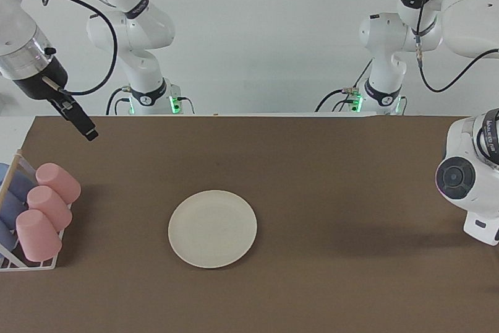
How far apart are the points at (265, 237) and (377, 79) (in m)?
0.678
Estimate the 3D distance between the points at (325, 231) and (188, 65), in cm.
119.7
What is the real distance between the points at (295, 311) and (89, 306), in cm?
47.6
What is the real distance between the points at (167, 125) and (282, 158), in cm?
38.9
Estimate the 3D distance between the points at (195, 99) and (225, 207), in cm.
109.1
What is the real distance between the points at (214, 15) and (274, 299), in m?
1.254
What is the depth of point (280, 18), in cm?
163.0
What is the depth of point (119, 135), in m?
1.185
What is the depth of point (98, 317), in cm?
86.2
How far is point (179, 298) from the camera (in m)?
0.893
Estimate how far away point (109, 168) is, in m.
1.111
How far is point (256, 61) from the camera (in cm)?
181.3
